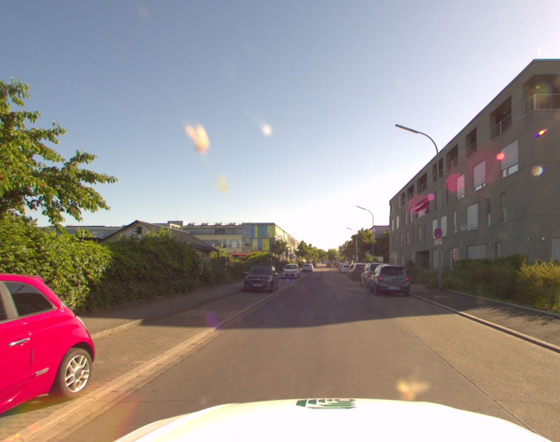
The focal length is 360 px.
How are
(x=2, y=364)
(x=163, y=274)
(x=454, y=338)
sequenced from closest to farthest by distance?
(x=2, y=364), (x=454, y=338), (x=163, y=274)

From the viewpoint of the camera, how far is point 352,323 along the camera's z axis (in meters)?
8.66

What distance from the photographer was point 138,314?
373 inches

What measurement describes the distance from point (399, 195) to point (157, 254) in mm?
61704

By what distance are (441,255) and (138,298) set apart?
3895 centimetres

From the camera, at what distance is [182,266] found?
1664cm

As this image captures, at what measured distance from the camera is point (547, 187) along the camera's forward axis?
23080 mm

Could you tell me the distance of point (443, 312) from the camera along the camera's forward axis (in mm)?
10931

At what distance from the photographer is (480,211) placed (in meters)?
32.0

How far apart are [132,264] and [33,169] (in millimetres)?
3800

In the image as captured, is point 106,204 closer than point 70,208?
No

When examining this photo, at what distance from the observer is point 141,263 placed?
43.8 feet

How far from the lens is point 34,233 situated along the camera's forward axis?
28.8 ft

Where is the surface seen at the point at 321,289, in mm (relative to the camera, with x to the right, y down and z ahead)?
(2472, 3989, 20654)

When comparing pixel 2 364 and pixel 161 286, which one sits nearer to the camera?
pixel 2 364

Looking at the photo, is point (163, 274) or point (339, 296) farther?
point (339, 296)

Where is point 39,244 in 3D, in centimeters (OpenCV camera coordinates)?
(-544, 60, 901)

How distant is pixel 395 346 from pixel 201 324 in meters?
5.02

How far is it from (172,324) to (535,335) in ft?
27.6

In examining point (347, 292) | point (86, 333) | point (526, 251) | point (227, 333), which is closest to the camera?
point (86, 333)

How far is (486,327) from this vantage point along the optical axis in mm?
8313

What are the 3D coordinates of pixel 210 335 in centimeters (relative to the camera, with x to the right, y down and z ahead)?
(-149, 250, 795)

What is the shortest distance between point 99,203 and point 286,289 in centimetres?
1285
